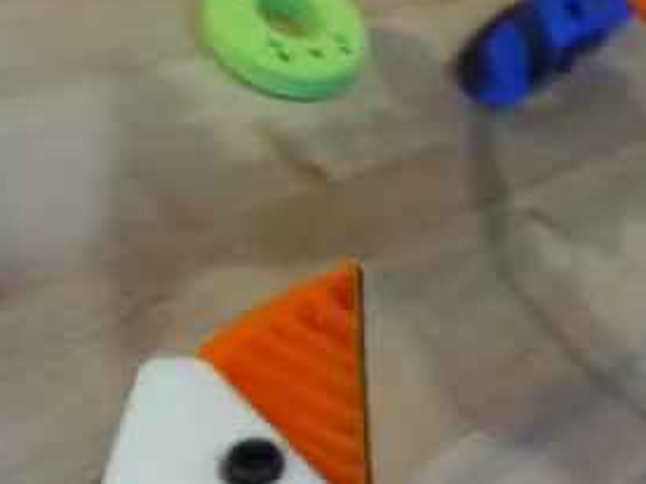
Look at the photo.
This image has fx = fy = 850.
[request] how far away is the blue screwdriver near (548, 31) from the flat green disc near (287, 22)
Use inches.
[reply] 6.1 in
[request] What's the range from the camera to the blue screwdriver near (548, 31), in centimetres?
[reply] 50.2 cm
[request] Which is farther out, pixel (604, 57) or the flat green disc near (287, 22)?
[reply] pixel (604, 57)
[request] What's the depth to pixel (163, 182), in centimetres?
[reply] 38.8 cm
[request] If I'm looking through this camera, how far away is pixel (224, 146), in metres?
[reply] 0.411 m
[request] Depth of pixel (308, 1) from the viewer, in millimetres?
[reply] 466 mm
